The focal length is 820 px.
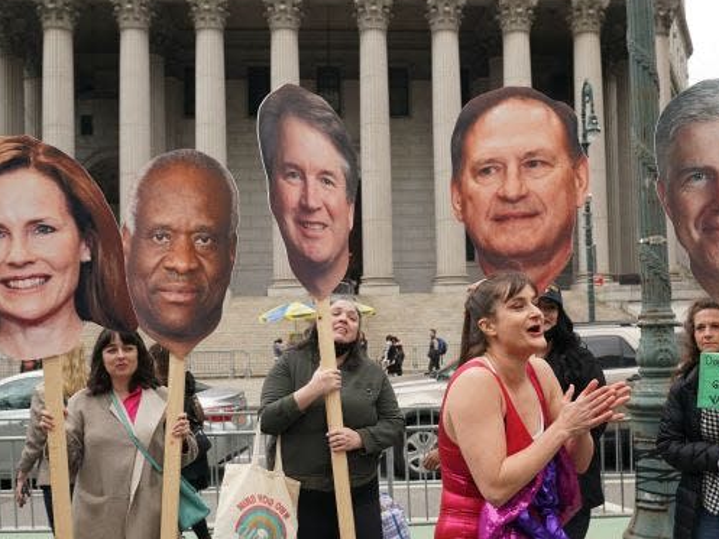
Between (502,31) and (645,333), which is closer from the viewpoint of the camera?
(645,333)

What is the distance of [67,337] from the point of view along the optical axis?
14.7 feet

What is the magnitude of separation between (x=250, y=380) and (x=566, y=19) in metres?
21.0

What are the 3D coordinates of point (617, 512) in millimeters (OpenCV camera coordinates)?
(2910, 2749, 9004)

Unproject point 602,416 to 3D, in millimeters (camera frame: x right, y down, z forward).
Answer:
(846, 515, 2793)

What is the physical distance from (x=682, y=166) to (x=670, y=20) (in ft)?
115

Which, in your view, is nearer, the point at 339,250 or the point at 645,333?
the point at 339,250

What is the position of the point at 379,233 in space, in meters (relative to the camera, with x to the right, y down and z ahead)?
(0.83, -1.39, 32.53)

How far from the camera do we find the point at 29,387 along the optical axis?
1263 centimetres

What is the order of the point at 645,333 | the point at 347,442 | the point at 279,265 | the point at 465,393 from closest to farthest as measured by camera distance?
the point at 465,393 → the point at 347,442 → the point at 645,333 → the point at 279,265

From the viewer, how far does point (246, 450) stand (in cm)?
1027

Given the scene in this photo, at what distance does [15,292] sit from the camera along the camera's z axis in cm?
448

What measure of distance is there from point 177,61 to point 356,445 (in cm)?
3846

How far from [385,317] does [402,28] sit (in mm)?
15436

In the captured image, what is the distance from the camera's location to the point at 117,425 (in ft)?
14.5

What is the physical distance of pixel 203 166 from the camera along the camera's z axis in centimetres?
476

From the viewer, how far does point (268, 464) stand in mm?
5152

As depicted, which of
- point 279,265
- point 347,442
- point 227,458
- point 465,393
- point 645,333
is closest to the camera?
point 465,393

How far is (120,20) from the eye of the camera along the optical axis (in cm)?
3308

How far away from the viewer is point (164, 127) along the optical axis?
38260 millimetres

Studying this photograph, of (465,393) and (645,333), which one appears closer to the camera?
(465,393)

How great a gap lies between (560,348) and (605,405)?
1.61 m

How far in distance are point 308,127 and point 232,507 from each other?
7.44 feet
